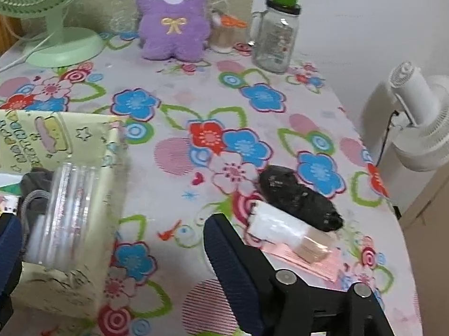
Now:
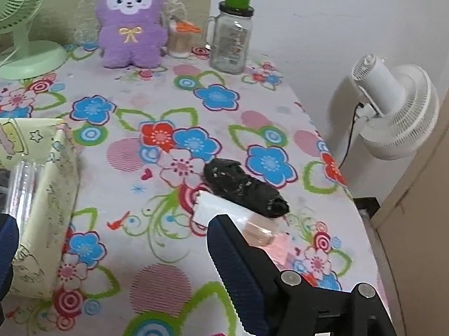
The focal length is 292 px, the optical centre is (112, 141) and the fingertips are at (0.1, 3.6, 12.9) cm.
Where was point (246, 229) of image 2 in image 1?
[302, 244]
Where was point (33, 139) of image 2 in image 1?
[79, 137]
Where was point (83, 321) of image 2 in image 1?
out of view
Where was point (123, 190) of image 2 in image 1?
[173, 196]
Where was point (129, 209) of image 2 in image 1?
[181, 218]
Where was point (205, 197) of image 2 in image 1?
[261, 206]
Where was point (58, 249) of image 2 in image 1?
[106, 262]
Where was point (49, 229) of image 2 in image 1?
[104, 245]
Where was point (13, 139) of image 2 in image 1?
[56, 136]
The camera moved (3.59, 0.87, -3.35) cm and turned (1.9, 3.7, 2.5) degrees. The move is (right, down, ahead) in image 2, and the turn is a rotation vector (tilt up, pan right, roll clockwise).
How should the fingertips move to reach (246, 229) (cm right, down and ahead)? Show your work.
Same point in image 1: (302, 244)
Lens distortion: too large to triangulate
Estimated depth ~ 26.6 cm
Right of the camera ~ 13.7 cm
Down from the camera ~ 9.0 cm
From the fingertips = (right, down, depth) - fingertips = (13.7, 9.0, 26.6) - (0.1, 3.6, 12.9) = (13.6, 5.4, 13.7) cm
Between the fingers? no
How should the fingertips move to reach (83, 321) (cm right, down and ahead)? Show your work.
Same point in image 1: out of view, so can't triangulate
Estimated depth ~ 22.6 cm
Right of the camera ~ -2.5 cm
Down from the camera ~ 16.2 cm
From the fingertips = (right, down, depth) - fingertips = (-2.5, 16.2, 22.6) - (0.1, 3.6, 12.9) = (-2.6, 12.6, 9.7) cm
Between the fingers? no
